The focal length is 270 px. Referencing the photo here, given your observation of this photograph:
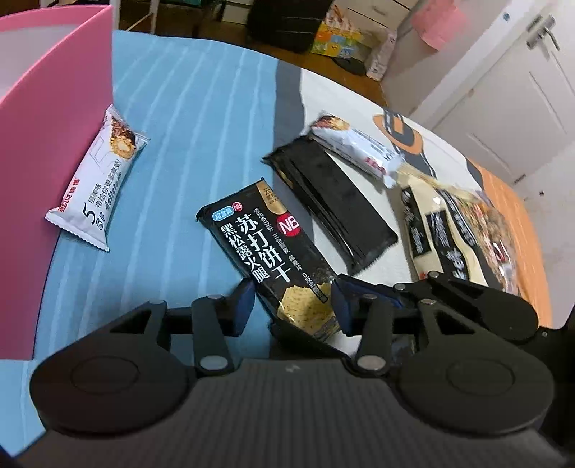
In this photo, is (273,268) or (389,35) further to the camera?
(389,35)

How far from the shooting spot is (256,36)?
3.723ft

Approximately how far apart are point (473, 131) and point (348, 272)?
134.1cm

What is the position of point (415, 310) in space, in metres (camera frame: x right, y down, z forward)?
(0.047, 0.034, 0.092)

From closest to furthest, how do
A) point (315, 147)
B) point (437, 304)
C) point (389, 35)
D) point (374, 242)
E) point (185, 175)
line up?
point (437, 304) < point (185, 175) < point (374, 242) < point (315, 147) < point (389, 35)

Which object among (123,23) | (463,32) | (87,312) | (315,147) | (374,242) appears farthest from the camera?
(123,23)

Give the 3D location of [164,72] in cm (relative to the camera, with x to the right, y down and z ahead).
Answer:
(-13.6, -15.9, 22.9)

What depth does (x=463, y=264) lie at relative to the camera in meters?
0.191

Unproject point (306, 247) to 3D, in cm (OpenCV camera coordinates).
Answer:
(0.9, 1.6, 17.3)

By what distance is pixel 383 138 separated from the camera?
317 mm

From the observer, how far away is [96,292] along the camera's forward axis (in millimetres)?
126

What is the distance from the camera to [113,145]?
152mm

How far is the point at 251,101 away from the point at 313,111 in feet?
0.239

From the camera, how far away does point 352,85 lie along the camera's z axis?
1.289m

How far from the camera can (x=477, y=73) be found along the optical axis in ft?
2.709

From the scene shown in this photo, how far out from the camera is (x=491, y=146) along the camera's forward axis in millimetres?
1127

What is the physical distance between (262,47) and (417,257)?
4.411ft

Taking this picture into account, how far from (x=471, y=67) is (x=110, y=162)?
1.281 metres

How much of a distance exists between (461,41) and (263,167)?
1.202m

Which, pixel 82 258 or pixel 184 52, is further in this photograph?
pixel 184 52

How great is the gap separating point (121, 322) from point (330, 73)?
4.858ft

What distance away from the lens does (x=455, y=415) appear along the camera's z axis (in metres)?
0.035

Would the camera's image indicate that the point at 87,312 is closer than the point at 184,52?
Yes
